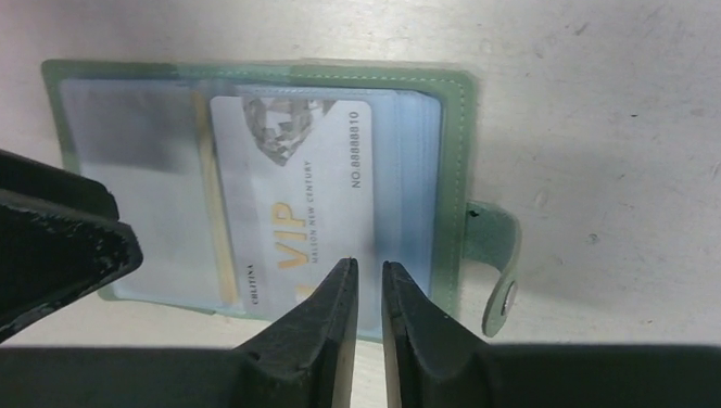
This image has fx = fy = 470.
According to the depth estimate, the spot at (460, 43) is 13.9 cm from the camera.
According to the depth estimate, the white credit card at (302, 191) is 16.7 cm from the camera.
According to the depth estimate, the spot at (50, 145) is 19.9 cm from the camera.
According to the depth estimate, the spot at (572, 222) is 14.9 cm from the camera.
